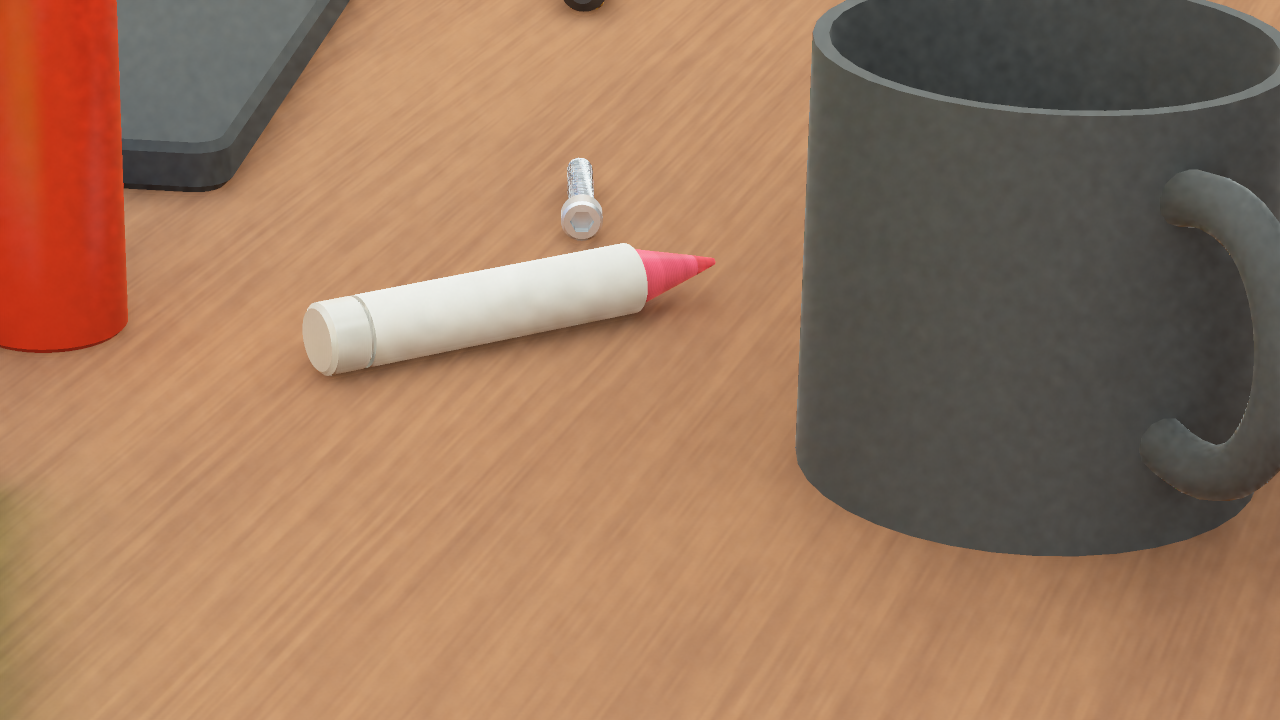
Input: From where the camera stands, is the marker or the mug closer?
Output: the mug
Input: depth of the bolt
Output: 0.766 metres
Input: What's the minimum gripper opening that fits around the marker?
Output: 0.015 metres
